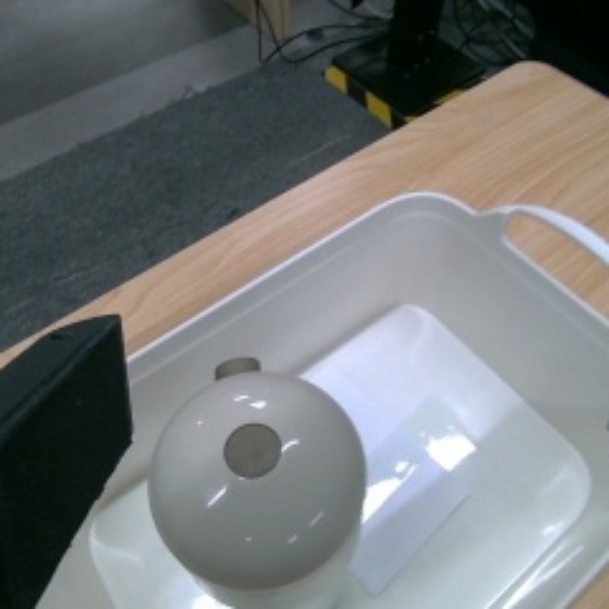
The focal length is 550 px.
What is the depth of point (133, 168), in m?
1.324
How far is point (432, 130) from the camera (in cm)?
45.9
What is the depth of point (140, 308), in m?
0.368
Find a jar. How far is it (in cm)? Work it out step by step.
Pixel: (260, 488)
Endpoints: (180, 562), (334, 399)
Size in the image = √((334 - 180)² + (562 - 399)²) = 224 px
Physical size ≈ 5.7 cm
Distance from the camera = focal length · physical size / size in the image = 550 · 5.7 / 224 = 14.0 cm
